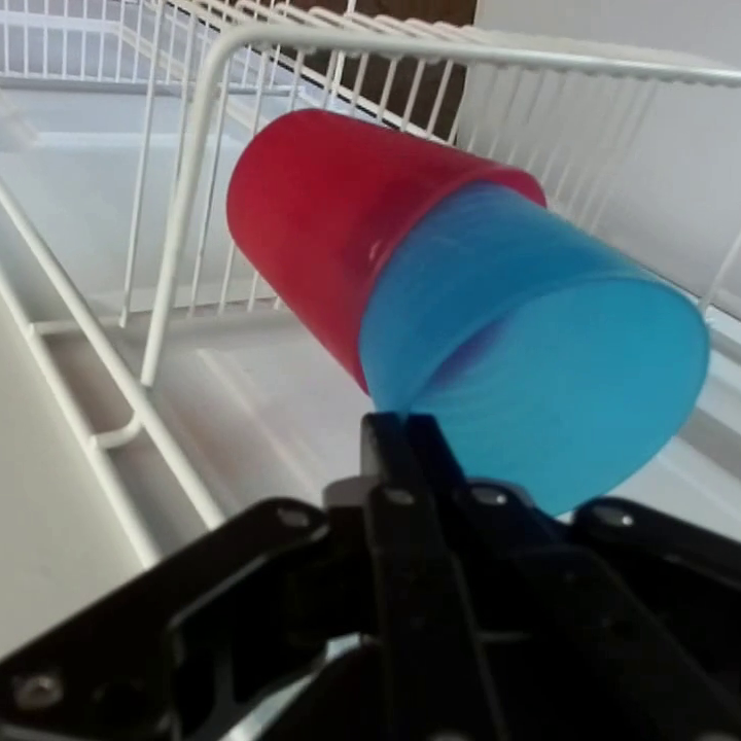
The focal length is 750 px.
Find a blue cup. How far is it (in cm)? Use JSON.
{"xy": [464, 341], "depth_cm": 15.4}
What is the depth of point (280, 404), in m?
0.295
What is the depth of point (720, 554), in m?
0.110
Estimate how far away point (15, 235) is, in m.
0.359
